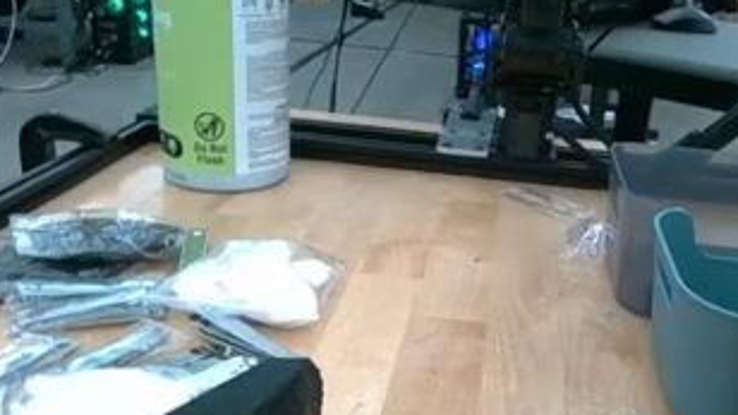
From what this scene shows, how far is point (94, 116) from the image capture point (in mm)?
3841

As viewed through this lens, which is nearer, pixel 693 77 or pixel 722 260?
pixel 722 260

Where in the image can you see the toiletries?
[32, 363]

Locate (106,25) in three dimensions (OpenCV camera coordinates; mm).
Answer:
(-1512, -1067, 4876)

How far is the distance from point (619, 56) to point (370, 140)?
48.4 cm

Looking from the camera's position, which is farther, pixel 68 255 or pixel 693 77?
pixel 693 77

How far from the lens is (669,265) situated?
0.375 m

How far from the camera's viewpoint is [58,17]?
4.670 meters

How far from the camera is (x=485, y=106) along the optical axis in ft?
2.824

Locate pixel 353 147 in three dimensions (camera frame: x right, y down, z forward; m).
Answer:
(-0.012, -0.057, 0.755)

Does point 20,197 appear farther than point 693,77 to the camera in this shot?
No

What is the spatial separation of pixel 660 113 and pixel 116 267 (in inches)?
35.36

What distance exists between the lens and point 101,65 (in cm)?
478.3

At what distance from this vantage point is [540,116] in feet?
2.380

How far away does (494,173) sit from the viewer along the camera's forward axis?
730 millimetres

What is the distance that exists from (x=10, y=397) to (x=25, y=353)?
4.7cm

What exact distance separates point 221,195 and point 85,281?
187mm

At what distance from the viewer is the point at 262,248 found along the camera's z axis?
548 mm
